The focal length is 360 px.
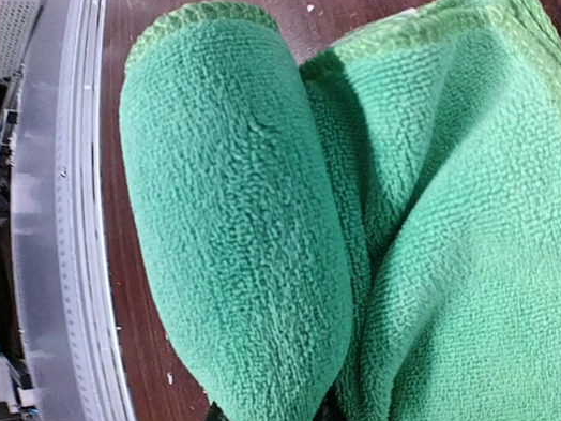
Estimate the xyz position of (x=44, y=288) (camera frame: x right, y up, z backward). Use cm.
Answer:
(-29.7, -9.9, -38.4)

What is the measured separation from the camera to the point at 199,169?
69 millimetres

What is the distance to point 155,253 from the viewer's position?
0.246 ft

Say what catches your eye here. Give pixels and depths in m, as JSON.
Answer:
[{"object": "metal rail", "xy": [62, 223], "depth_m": 0.308}]

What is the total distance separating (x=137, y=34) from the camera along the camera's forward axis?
219 millimetres

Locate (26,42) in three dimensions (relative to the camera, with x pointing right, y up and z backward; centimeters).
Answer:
(-57.2, 38.1, -61.8)

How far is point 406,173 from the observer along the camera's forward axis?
0.08 m

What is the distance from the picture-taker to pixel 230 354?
71mm

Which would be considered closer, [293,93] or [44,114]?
[293,93]

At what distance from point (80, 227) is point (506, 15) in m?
0.31

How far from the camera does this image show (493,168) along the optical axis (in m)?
0.07

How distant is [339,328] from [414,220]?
31 millimetres

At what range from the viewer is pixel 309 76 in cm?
9.0

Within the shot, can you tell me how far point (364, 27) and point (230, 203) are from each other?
7.7 cm

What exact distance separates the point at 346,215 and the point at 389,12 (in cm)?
6.9

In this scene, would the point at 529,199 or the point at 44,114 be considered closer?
the point at 529,199

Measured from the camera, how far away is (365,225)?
87 millimetres

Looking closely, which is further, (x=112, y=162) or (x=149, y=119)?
(x=112, y=162)
